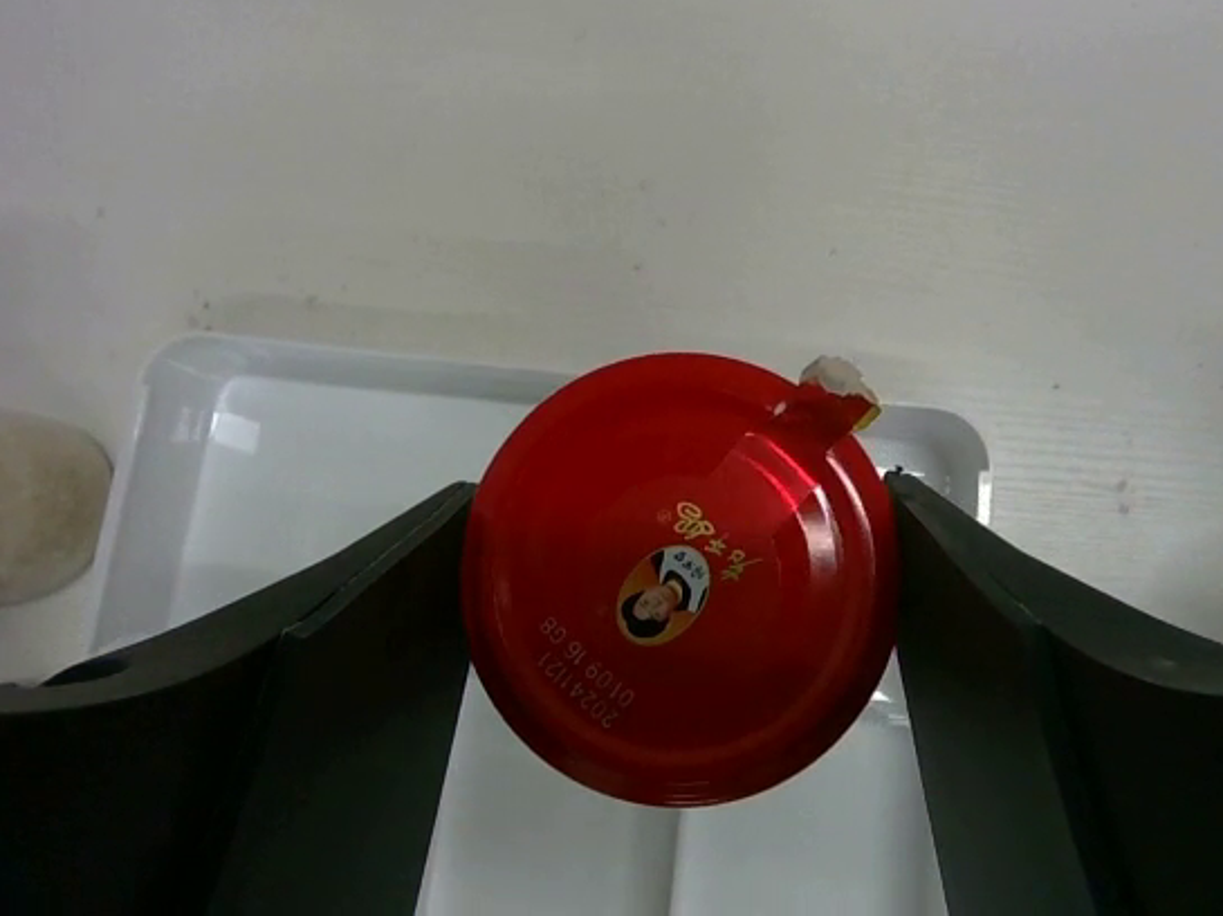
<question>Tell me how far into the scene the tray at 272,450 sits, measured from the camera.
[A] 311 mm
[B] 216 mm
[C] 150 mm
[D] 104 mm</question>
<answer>A</answer>
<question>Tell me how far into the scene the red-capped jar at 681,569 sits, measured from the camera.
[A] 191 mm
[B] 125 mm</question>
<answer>B</answer>
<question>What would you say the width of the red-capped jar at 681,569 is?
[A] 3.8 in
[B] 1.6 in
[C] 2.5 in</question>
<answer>C</answer>
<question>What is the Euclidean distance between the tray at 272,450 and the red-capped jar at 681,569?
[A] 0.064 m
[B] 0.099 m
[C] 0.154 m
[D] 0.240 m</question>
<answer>D</answer>
